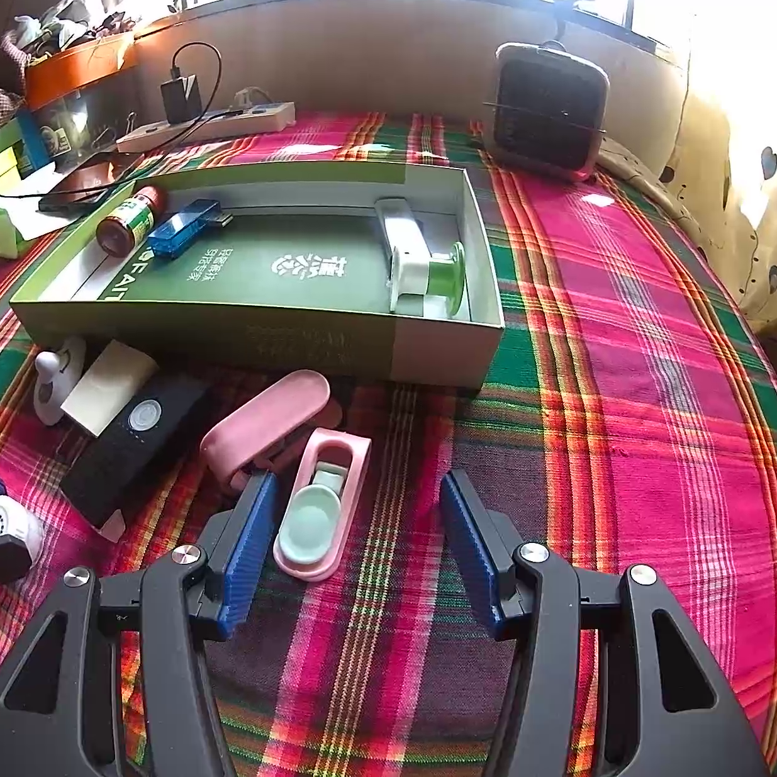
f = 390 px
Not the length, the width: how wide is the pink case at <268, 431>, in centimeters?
Something like 2.4 cm.

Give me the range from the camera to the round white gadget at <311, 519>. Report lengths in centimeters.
Close to 9.8 cm.

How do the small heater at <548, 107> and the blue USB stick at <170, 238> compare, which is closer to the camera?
Looks like the blue USB stick.

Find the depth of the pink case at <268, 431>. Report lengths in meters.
The depth is 0.114 m.

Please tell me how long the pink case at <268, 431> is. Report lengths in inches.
around 1.8 in

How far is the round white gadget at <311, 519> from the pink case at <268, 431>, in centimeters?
About 3.1 cm.

